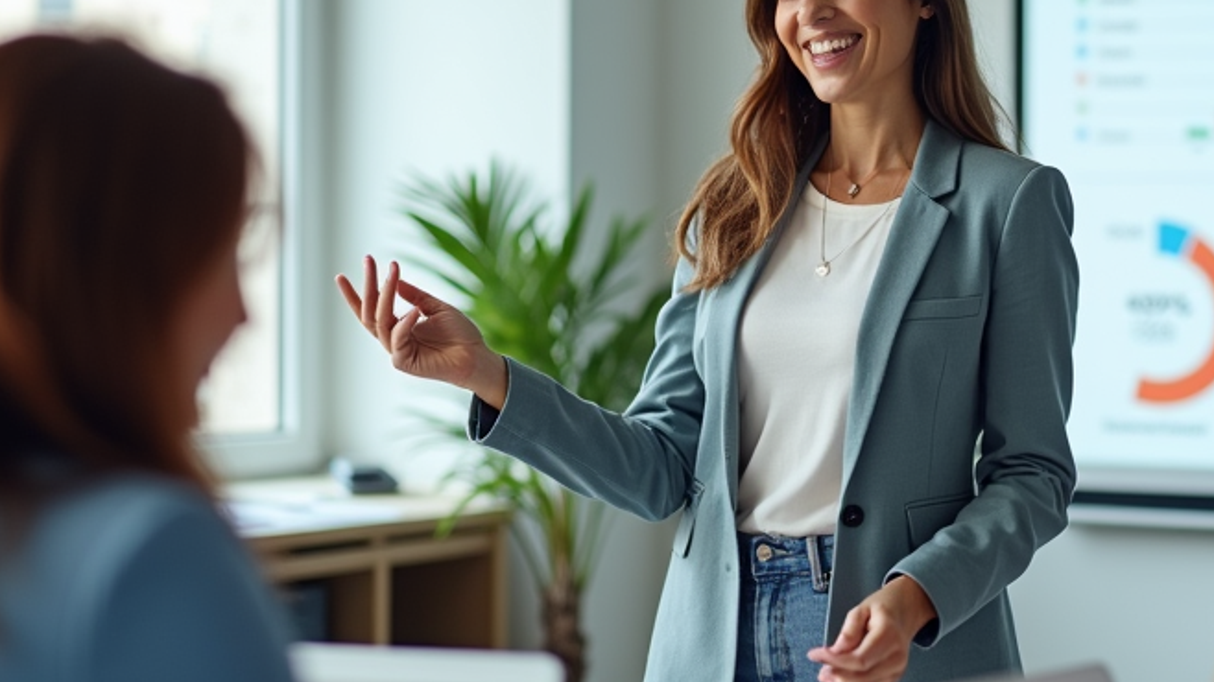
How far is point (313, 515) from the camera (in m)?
4.279
